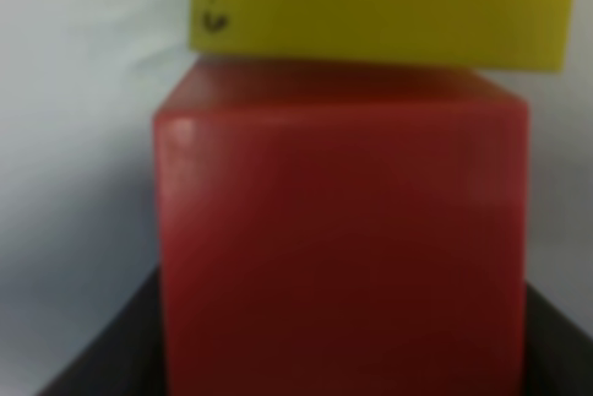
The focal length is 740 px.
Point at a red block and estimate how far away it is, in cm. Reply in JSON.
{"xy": [342, 202], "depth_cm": 8.5}
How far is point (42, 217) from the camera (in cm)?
11.3
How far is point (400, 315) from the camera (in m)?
0.088
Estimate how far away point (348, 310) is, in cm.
8.8
